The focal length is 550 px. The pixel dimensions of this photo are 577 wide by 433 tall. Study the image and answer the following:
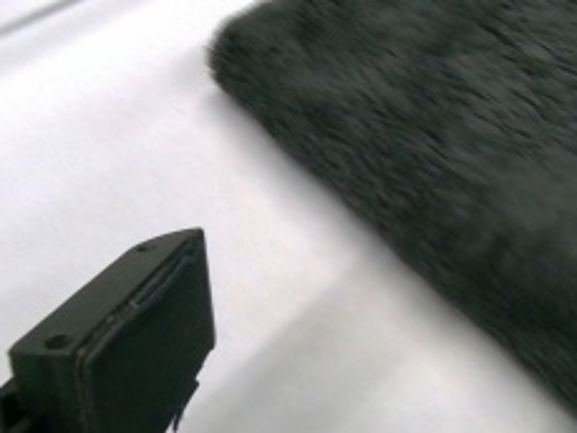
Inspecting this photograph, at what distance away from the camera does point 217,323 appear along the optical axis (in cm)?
14.7

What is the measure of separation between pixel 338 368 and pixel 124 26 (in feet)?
0.440

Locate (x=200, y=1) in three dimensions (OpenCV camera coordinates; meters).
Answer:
(-0.030, -0.077, 0.202)

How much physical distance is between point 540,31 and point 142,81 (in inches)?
5.22

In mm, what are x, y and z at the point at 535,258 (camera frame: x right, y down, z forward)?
(67, 11, 139)

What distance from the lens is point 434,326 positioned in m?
0.148

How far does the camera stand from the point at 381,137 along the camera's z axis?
0.157 metres

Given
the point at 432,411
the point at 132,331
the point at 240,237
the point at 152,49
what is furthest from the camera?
the point at 152,49

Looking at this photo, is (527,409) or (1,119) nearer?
(527,409)

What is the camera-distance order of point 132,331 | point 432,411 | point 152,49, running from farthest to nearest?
point 152,49
point 432,411
point 132,331

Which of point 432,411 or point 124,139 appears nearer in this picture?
point 432,411

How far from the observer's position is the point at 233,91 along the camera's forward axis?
17.5cm

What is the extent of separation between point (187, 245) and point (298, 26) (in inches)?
4.12

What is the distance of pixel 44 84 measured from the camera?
18.2cm

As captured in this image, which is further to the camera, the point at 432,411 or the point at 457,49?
the point at 457,49

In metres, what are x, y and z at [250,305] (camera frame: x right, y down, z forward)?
(-0.009, 0.024, 0.150)

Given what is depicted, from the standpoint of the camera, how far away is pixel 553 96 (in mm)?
162

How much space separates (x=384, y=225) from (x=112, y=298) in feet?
0.307

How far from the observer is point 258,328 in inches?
5.77

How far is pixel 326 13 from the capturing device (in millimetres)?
173

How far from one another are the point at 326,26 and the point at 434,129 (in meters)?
0.048

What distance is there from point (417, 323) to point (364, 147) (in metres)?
0.053

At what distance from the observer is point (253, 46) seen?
171 millimetres
